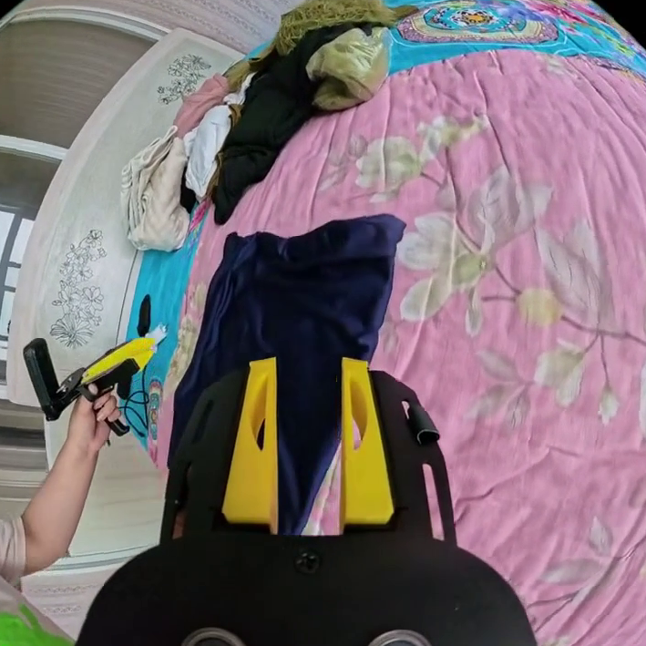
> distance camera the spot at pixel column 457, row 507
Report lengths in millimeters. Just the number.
156
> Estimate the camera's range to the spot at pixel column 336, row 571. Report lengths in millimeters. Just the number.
36
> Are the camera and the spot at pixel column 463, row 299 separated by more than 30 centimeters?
No
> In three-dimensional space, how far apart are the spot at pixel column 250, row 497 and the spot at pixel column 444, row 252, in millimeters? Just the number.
237
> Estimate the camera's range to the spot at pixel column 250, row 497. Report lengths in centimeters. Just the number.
5.5
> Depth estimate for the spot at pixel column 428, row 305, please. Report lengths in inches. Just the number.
8.6
